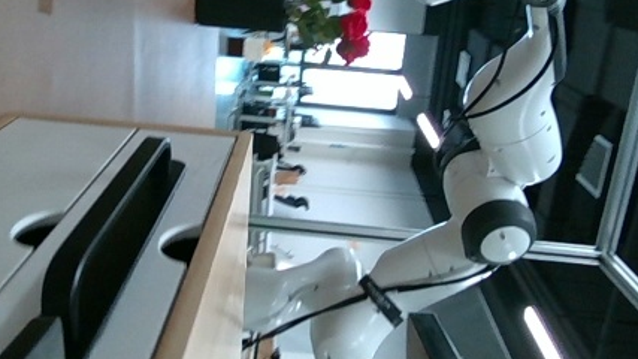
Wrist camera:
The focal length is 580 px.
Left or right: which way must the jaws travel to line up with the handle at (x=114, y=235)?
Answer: Left.
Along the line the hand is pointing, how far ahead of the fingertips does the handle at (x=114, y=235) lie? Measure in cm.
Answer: 10.9 cm.
